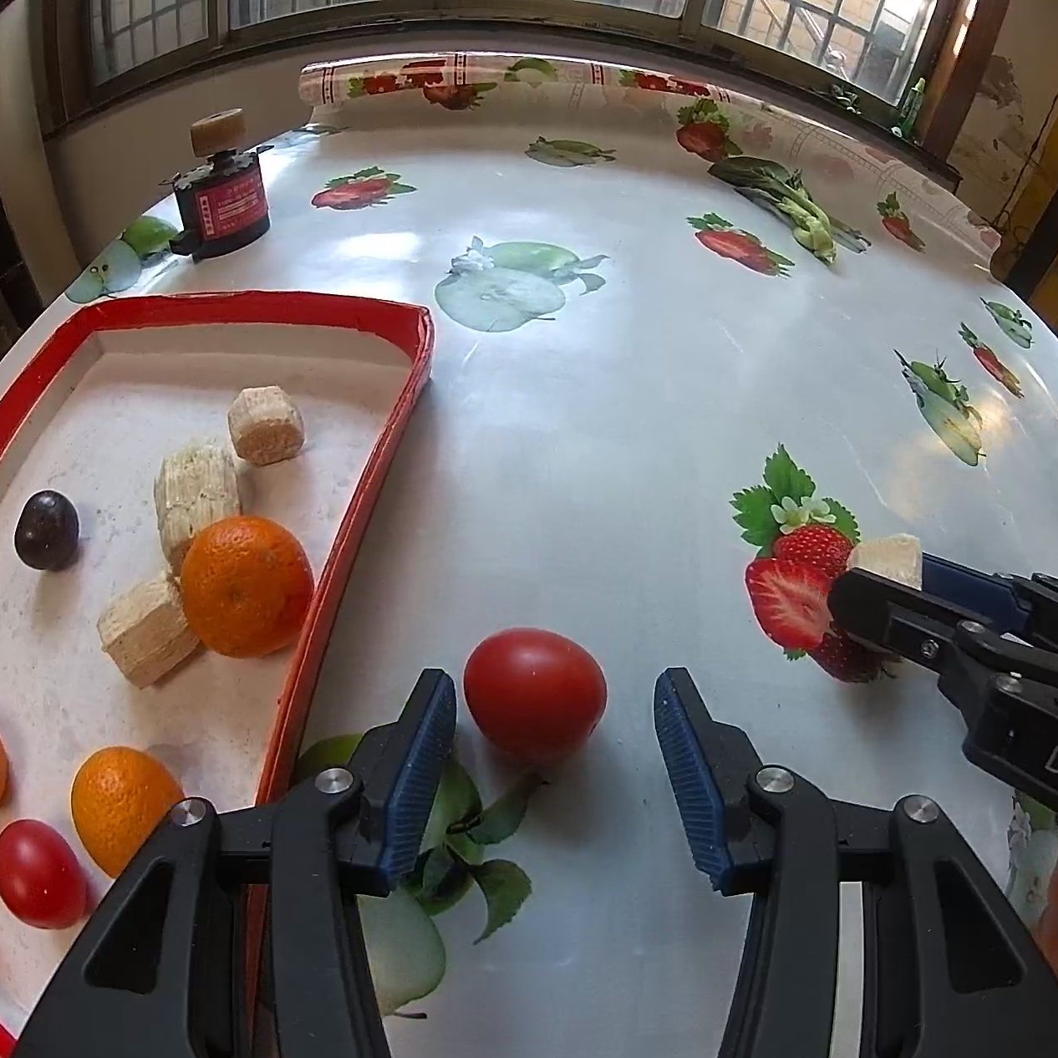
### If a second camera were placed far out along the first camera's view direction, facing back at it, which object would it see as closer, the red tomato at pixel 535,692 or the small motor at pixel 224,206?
the small motor

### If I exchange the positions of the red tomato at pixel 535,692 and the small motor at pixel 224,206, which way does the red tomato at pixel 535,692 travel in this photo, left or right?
left

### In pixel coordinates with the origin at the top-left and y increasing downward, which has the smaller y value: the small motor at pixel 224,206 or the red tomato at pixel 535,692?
the small motor

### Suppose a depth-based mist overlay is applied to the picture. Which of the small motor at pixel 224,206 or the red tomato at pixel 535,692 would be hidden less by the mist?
the red tomato

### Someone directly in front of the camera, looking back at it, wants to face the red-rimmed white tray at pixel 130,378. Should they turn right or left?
right

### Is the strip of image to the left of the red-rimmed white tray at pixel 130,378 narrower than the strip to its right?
yes

